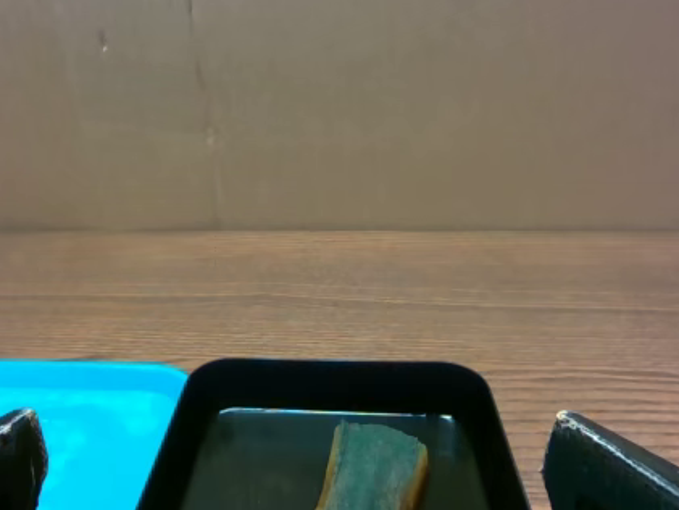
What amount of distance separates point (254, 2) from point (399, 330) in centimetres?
36.1

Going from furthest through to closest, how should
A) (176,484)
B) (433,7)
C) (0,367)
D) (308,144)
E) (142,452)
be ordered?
(308,144), (433,7), (0,367), (142,452), (176,484)

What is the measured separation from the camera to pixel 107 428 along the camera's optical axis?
346 millimetres

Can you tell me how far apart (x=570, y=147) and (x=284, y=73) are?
324 mm

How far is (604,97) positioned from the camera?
571mm

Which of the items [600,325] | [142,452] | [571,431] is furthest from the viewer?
[600,325]

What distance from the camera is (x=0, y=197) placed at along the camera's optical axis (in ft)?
2.109

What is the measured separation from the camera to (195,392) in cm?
33.2

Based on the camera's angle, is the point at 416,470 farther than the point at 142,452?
No

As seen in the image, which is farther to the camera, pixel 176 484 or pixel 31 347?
pixel 31 347

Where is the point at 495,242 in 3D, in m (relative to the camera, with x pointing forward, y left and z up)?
(0.606, -0.174, 0.014)

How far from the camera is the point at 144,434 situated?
0.340m

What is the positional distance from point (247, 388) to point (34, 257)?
1.276ft

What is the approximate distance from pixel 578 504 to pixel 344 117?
53.4cm

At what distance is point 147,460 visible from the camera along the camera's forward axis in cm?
32.1

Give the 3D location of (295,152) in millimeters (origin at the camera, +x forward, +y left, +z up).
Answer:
(605, 52, 119)

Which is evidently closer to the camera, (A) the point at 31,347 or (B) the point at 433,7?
(A) the point at 31,347

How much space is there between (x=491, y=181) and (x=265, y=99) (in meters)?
0.274

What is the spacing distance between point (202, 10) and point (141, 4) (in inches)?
2.61

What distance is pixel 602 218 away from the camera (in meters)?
0.636

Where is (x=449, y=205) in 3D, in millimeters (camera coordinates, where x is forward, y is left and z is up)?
(633, -128, 58)

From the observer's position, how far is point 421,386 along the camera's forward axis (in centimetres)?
34.6

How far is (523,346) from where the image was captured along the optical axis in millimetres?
433
